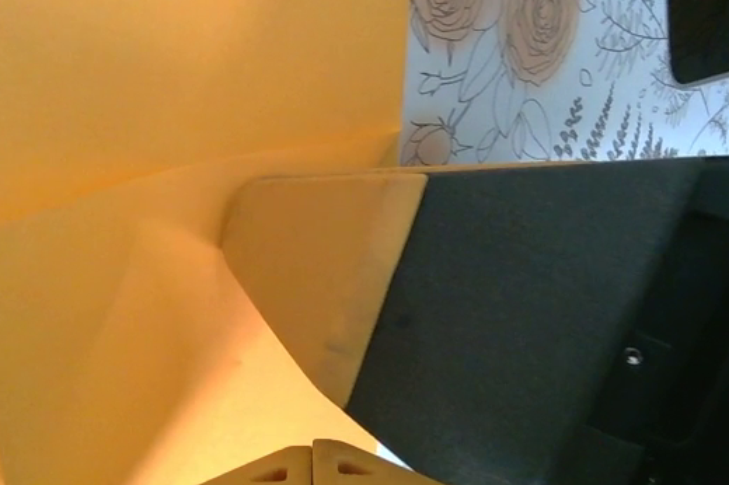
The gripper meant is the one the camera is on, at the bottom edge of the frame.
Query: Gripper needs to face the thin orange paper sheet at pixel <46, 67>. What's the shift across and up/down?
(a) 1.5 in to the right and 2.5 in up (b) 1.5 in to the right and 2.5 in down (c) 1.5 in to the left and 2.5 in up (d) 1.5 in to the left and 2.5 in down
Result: (c)
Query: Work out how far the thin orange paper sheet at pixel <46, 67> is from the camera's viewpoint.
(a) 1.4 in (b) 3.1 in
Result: (b)
